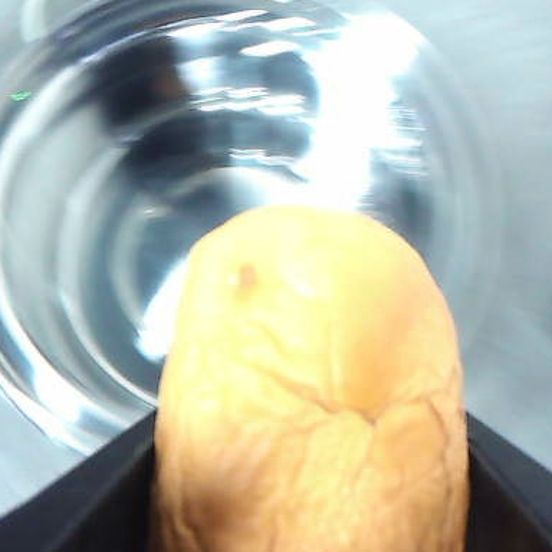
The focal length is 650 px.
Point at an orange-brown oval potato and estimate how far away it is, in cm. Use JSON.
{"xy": [311, 496], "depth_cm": 8.3}
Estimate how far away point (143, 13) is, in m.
0.310
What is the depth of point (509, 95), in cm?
46.0
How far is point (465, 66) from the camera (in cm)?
46.3
